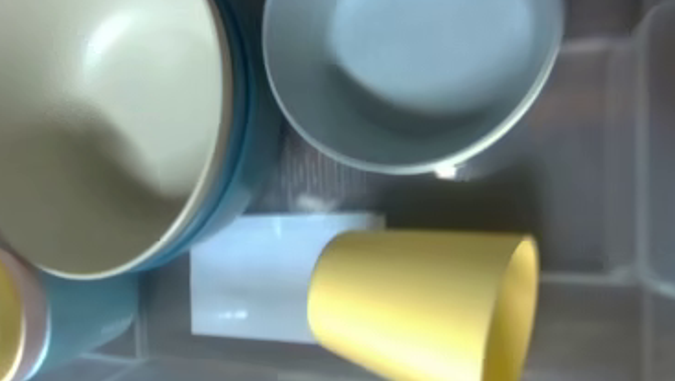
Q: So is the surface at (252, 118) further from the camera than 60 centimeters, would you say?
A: No
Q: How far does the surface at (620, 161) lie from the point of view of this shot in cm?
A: About 27.4 centimeters
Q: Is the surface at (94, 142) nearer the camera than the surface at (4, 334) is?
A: No
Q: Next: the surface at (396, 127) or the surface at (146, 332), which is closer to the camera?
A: The surface at (396, 127)
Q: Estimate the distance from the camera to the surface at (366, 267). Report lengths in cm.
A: About 25.3 centimeters
